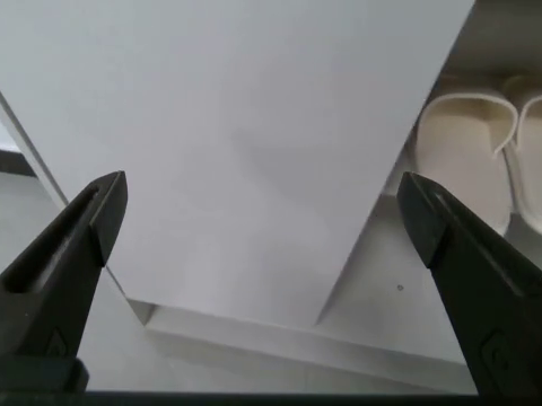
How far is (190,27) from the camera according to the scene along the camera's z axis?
0.214m

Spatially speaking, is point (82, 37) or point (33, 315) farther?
point (82, 37)

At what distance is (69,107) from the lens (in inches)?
10.60

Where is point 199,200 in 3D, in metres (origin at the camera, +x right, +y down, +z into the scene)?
(-0.067, -0.003, 0.343)

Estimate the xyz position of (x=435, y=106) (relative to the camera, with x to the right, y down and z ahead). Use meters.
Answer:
(0.196, -0.116, 0.459)

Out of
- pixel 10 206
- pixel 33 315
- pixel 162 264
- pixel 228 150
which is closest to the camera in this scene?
pixel 33 315

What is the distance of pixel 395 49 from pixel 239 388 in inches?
22.93

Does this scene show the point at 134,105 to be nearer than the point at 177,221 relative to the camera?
Yes

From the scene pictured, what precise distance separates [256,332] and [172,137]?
0.477 metres

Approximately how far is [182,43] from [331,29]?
89 millimetres

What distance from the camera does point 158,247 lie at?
41.8cm

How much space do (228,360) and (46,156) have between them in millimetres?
482

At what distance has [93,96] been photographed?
0.260 meters

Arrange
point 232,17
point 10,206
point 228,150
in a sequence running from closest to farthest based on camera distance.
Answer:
point 232,17, point 228,150, point 10,206

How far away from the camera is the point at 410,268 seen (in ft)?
1.958

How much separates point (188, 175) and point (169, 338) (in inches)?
17.99

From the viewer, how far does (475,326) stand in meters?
0.100

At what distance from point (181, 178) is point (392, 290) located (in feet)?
1.312

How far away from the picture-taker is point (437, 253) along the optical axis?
0.118m

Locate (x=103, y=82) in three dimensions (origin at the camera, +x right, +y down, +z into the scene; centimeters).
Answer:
(-11.8, -8.5, 25.0)

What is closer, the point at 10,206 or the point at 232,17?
the point at 232,17

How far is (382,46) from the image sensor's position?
0.211m

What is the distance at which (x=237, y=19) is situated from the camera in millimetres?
208
